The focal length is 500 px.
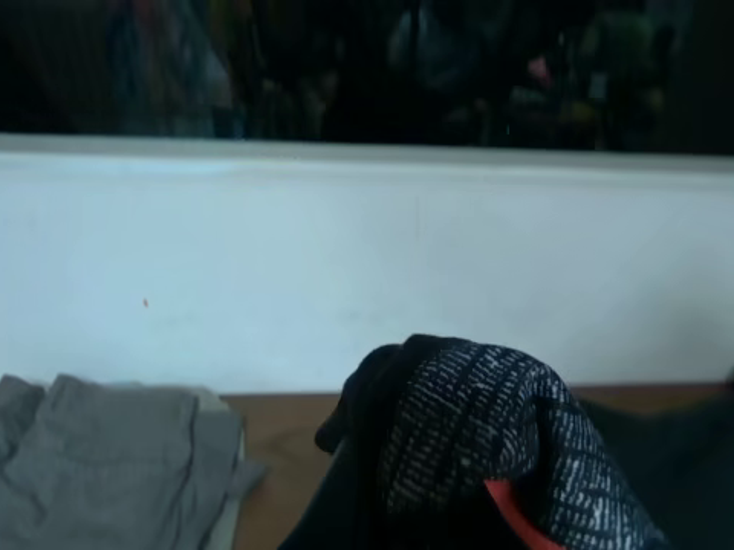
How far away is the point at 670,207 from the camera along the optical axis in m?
0.651

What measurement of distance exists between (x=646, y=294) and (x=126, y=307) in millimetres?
747

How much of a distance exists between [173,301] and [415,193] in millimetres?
354

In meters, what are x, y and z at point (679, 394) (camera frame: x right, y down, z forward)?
(0.527, 0.203, 0.794)

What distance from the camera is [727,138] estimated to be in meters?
0.726

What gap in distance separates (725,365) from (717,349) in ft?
0.169

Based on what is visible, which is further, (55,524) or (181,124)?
(181,124)

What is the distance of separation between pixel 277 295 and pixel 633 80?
59.6 centimetres

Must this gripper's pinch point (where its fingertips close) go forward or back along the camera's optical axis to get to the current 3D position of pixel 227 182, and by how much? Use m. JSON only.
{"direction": "forward", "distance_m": 0.512}

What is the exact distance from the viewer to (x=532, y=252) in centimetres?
67.6

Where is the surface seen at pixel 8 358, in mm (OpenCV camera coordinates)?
(-494, 115, 718)

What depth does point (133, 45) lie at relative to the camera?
65.6 cm

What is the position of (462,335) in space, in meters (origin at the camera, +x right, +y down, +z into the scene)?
(0.145, 0.091, 0.743)

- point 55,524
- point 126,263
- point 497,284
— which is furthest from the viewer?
point 497,284

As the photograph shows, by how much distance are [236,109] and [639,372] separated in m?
0.760

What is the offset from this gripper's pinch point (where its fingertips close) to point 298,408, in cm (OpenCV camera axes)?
(-10.7, 16.7, 66.0)

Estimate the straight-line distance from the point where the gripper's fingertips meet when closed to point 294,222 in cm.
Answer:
55.8

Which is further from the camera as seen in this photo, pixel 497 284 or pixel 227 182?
pixel 497 284

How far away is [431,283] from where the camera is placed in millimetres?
693

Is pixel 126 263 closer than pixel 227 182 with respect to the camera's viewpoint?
No

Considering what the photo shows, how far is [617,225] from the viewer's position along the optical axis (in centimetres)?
66.2

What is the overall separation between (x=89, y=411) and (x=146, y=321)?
13.0cm

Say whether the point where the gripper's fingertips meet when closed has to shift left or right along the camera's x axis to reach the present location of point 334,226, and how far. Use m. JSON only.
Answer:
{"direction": "left", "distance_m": 0.047}

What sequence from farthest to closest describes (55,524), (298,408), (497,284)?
(298,408) > (497,284) > (55,524)

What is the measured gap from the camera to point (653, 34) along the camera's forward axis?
667mm

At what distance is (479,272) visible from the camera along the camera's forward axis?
0.689 m

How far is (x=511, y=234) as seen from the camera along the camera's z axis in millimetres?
660
